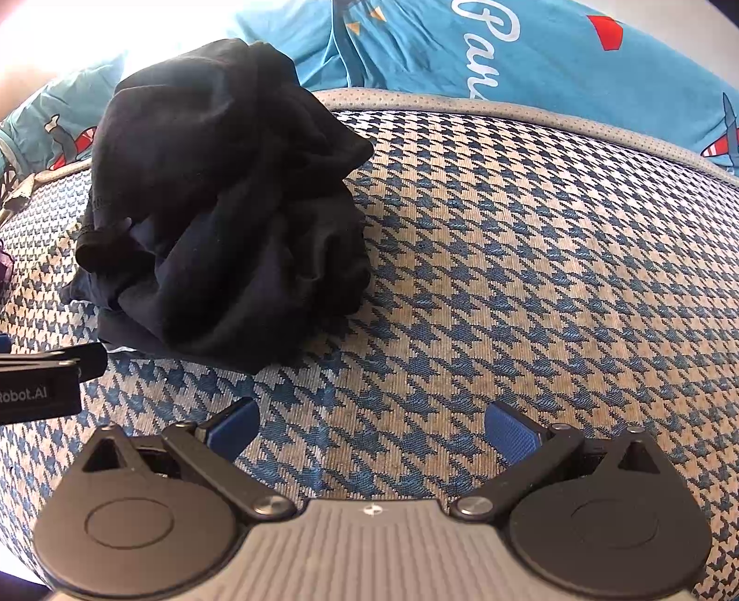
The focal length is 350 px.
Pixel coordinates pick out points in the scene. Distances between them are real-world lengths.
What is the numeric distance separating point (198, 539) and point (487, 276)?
21.3 cm

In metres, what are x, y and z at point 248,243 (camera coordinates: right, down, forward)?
(-0.063, -0.030, 0.172)

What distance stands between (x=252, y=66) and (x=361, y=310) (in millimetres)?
167

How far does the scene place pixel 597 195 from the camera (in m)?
0.26

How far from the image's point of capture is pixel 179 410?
0.17m

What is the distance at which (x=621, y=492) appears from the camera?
49 mm

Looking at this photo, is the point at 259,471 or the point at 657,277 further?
the point at 657,277

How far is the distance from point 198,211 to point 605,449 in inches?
8.21

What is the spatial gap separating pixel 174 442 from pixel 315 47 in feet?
1.39

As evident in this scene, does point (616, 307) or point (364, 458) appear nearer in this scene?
point (364, 458)

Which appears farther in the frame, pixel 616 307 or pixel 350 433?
pixel 616 307

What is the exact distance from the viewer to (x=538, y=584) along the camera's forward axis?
1.31 inches

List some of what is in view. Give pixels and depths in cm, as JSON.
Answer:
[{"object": "teal bedsheet", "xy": [579, 58], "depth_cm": 29.7}, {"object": "black garment", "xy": [221, 203], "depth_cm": 17.1}]

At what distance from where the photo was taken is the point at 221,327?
164 mm

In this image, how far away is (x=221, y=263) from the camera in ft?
0.54

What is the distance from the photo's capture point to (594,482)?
0.05 meters

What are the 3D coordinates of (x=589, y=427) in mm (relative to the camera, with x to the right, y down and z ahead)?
(123, 69, 156)

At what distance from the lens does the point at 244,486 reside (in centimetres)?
6.0
